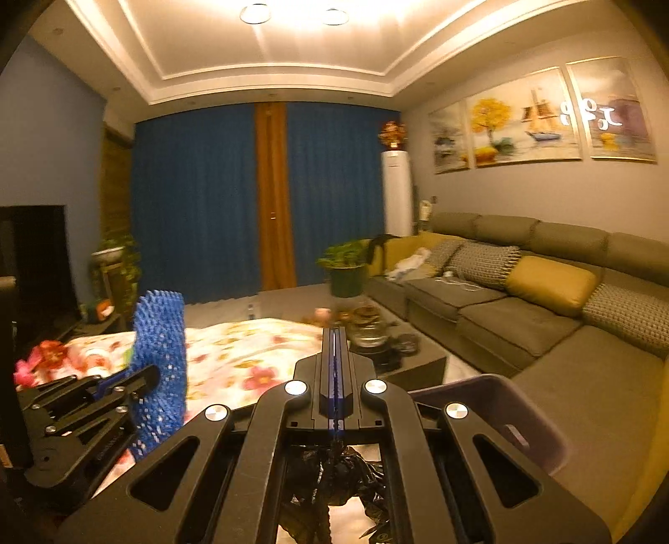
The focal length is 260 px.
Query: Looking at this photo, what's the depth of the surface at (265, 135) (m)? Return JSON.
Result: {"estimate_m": 2.728}
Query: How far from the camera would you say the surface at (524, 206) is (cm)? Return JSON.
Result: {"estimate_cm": 169.3}
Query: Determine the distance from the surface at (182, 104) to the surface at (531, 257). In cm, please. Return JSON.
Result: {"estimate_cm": 373.5}
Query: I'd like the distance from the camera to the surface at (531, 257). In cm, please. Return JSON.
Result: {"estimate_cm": 140.5}
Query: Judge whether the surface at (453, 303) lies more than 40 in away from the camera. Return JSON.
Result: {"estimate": true}
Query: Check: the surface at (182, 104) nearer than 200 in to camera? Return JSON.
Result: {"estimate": true}
